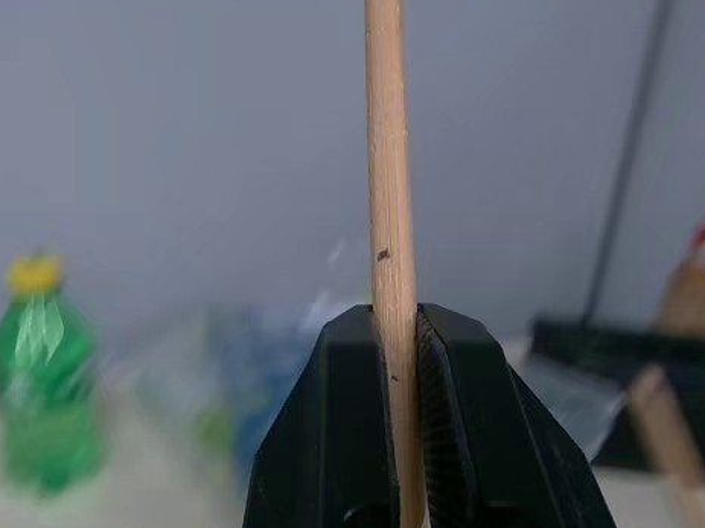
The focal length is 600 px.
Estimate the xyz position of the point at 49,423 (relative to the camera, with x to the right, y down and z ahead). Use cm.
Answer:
(-19.5, 10.3, 37.9)

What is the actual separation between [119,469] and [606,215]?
78.3cm

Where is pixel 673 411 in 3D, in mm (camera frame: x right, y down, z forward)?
(236, 109, 444)

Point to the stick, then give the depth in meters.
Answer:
(385, 219), 0.098 meters

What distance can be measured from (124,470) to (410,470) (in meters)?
0.38

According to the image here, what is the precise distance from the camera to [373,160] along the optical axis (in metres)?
0.10

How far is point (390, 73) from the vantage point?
0.339 ft

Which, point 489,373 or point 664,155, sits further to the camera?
point 664,155

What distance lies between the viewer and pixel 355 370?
71 millimetres

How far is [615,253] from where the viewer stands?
37.40 inches

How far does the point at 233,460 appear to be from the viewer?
0.38 m

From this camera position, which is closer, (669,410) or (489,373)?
(489,373)

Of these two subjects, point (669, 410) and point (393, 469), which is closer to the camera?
point (393, 469)

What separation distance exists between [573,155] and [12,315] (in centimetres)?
75.8

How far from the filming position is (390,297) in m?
0.09

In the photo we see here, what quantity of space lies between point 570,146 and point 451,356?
0.87 meters

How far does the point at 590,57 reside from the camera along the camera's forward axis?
84.7 centimetres

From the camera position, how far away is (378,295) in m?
0.10
